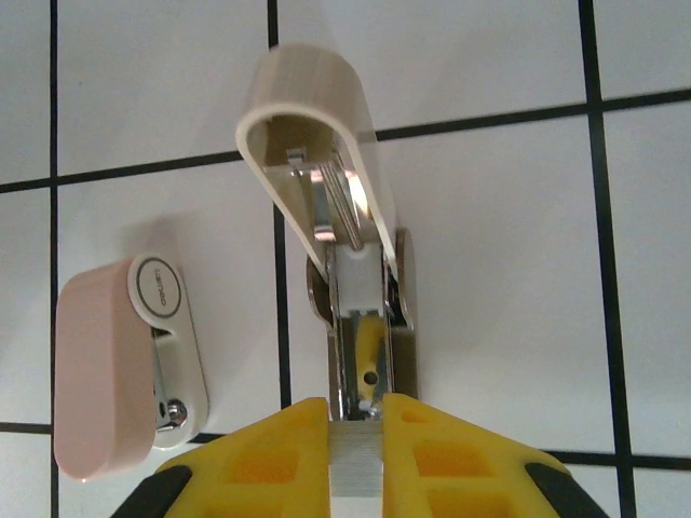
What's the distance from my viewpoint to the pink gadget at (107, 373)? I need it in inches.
4.7

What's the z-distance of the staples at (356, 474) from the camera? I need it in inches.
3.8

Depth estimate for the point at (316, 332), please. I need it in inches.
5.6

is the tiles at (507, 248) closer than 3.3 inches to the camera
No

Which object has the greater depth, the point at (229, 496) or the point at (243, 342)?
point at (243, 342)

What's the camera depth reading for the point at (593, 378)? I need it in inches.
4.7

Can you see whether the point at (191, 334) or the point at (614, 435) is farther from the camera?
point at (191, 334)

